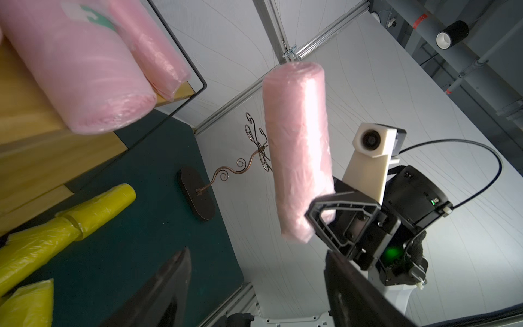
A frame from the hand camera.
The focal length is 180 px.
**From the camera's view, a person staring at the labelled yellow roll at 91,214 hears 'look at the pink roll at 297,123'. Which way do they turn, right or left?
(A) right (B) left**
A

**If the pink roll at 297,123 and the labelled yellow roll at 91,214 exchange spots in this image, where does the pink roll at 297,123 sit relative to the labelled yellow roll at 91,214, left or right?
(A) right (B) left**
B

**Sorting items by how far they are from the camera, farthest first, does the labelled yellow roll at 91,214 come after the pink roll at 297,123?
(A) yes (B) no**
B

